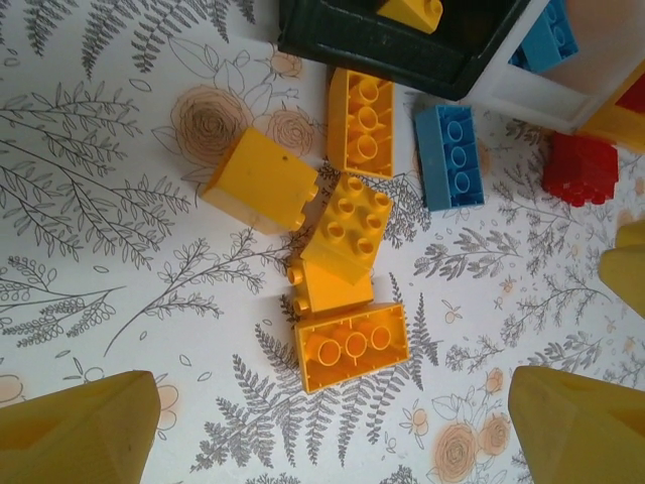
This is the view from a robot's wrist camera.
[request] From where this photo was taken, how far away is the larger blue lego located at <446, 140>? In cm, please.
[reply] 24.2 cm
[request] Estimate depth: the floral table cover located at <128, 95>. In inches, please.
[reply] 6.9 in
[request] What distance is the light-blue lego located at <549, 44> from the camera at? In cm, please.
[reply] 25.6 cm
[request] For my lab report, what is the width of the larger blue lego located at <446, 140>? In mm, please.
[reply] 37 mm
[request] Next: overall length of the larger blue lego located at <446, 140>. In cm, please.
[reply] 6.3 cm
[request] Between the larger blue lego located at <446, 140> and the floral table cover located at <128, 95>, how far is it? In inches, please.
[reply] 7.0 in
